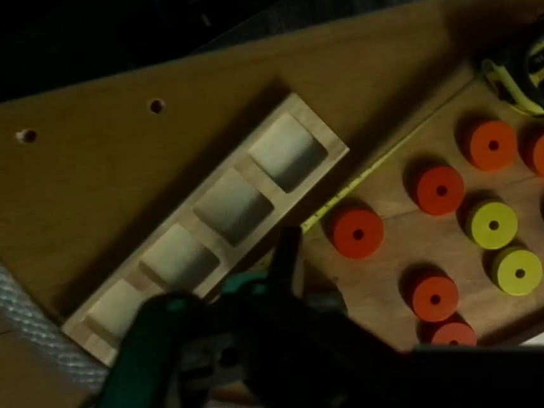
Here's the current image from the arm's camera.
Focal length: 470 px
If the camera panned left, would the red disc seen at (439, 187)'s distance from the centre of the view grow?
yes
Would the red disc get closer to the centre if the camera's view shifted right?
yes
